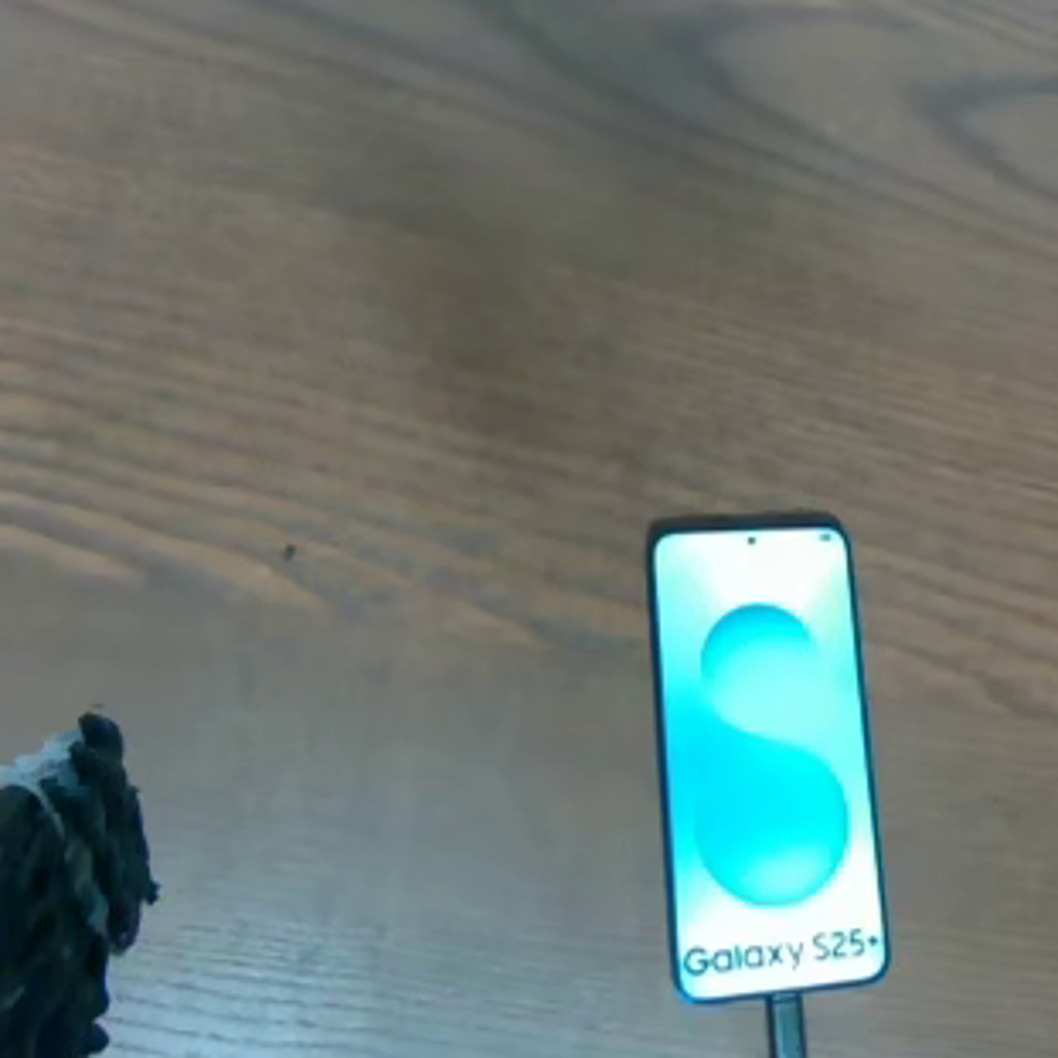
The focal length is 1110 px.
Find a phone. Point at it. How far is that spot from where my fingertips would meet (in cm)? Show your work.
Where the fingertips would meet: pixel (665, 837), depth ≈ 9.5 cm
Phone: pixel (770, 801), depth ≈ 38.1 cm
Ahead = object depth − fingertip depth = 38.1 − 9.5 = 28.6 cm
Right of the fingertips ≈ 3.3 cm
Down from the fingertips ≈ 8.8 cm
Straight-line distance = √(ahead² + right² + down²) = √(28.6² + 3.3² + 8.8²) = 30.1 cm
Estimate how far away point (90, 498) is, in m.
0.36
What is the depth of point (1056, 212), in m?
0.47
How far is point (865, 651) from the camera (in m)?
0.41
